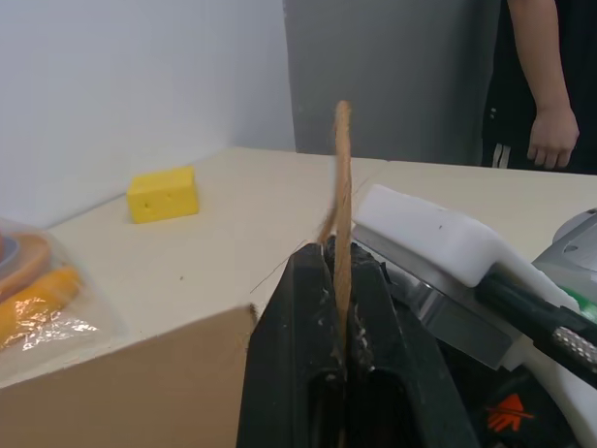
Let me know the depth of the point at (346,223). 7.7 centimeters
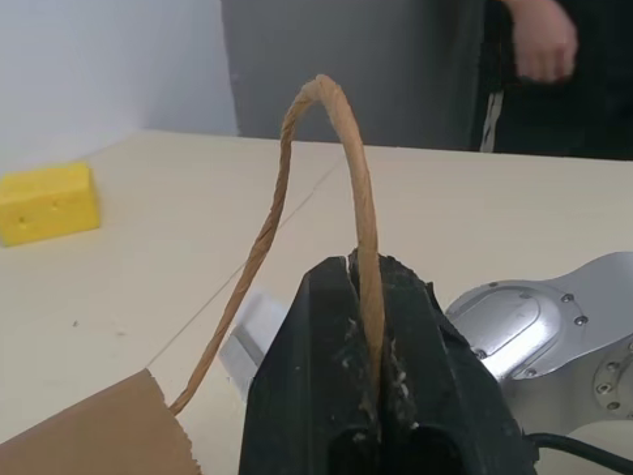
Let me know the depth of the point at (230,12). 87.8 centimeters
